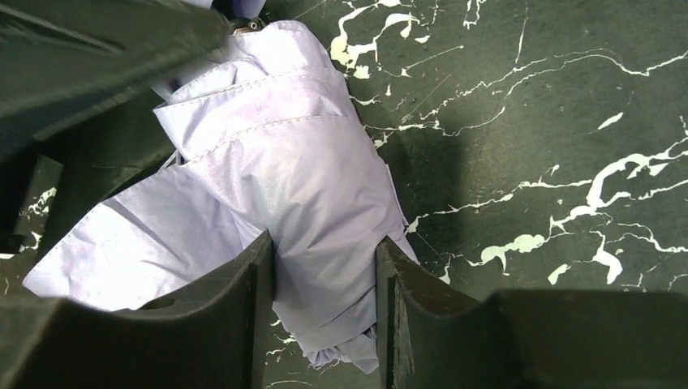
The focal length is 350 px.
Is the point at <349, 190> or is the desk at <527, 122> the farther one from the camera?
The desk at <527, 122>

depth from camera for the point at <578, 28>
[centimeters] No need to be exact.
14cm

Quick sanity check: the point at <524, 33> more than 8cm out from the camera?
Yes

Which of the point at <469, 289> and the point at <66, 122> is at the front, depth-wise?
The point at <66, 122>

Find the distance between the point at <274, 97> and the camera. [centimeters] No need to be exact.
13cm

